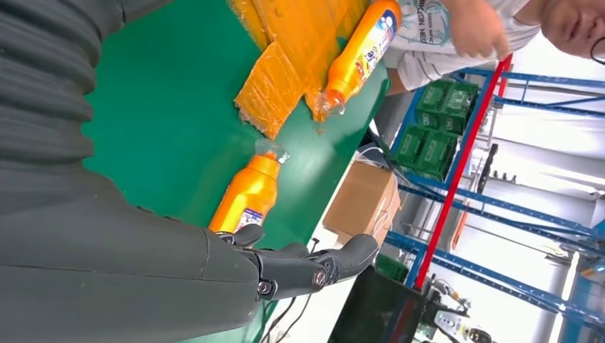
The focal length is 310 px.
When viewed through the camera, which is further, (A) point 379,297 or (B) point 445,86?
(B) point 445,86

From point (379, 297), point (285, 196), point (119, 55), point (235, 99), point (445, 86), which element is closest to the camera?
point (119, 55)

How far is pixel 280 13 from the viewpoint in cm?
45.1

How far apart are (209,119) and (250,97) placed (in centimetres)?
7.2

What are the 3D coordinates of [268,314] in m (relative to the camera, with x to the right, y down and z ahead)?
(-0.074, 0.314, 0.692)

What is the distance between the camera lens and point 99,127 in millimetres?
311

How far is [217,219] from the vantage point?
17.83 inches

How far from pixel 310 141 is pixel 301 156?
3.9cm

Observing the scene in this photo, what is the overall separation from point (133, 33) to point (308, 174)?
1.388 ft

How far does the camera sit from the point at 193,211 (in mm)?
442

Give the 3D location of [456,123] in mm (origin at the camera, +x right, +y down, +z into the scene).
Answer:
(1239, -408, 2448)

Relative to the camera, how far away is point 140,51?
31.9 cm

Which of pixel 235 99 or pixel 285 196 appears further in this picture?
pixel 285 196

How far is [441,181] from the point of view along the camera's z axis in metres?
2.269

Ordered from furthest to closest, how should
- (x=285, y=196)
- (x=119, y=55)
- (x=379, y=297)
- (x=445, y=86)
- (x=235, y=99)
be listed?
(x=445, y=86) → (x=379, y=297) → (x=285, y=196) → (x=235, y=99) → (x=119, y=55)

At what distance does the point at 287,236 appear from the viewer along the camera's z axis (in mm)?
666

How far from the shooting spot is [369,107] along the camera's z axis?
802mm

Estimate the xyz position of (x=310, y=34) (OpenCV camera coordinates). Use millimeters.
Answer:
(16, -238, 521)

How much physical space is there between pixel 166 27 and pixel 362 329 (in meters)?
1.820

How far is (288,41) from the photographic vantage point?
19.02 inches

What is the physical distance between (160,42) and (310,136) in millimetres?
345

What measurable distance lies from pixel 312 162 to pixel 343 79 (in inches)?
7.28

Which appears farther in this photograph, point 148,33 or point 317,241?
point 317,241
